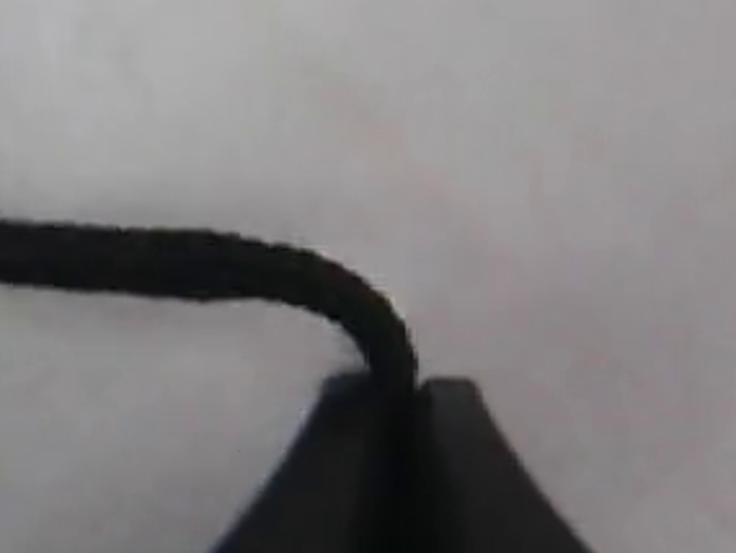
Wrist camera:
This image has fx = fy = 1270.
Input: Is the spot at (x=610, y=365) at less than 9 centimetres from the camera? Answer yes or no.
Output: no
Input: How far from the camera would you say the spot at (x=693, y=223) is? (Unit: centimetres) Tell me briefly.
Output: Roughly 15.4 centimetres from the viewpoint.
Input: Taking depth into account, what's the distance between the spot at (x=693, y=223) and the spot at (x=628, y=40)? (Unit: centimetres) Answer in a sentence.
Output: I'd say 2.3 centimetres.
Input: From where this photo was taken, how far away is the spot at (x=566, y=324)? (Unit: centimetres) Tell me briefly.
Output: Looks like 15.1 centimetres.
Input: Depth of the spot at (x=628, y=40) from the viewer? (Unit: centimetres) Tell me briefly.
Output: 15.3 centimetres or so.
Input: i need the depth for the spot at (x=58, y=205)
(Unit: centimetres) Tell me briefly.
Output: 14.1 centimetres from the camera.
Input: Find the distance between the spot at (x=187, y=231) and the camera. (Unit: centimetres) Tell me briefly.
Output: Close to 14.2 centimetres.
